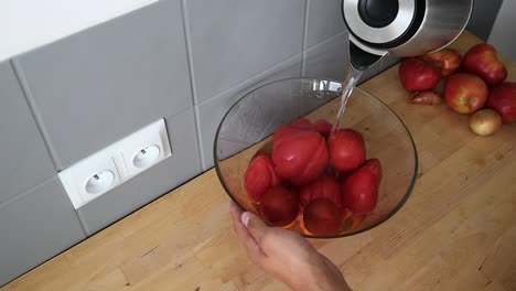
The depth of the red tomato @ column 299, row 154 is forty inches.
The depth of the glass bowl is forty-four inches.
The depth of the red apple @ column 485, row 64 is forty-six inches.
